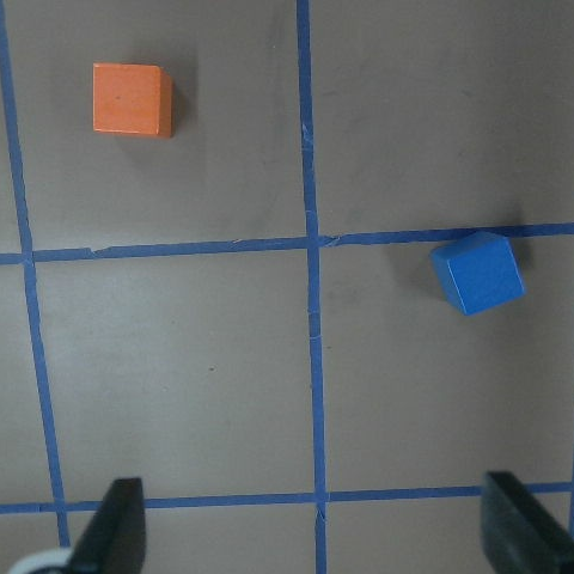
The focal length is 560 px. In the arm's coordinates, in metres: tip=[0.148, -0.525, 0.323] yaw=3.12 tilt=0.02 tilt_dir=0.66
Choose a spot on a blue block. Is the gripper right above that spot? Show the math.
Blue block: pixel (476, 268)
Spot straight below the gripper: (288, 307)
Gap right in the picture ≈ 0.142 m
Gap up in the picture ≈ 0.035 m
Picture right, in the arm's axes = (cos(yaw), sin(yaw)) = (cos(3.12), sin(3.12)) = (-1.000, 0.022)
Picture up, in the arm's axes = (-sin(yaw), cos(yaw)) = (-0.022, -1.000)
Move = gap right * picture right + gap up * picture up = 0.142 * (-1.000, 0.022) + 0.035 * (-0.022, -1.000) = (-0.143, -0.032) m
Target = tip + move = (0.148, -0.525) + (-0.143, -0.032) = (0.005, -0.557) m
Length of the move = sqrt((-0.143)^2 + (-0.032)^2) = 0.147 m
Lined up (within 0.02 m)? 0.147 >= 0.02, so no
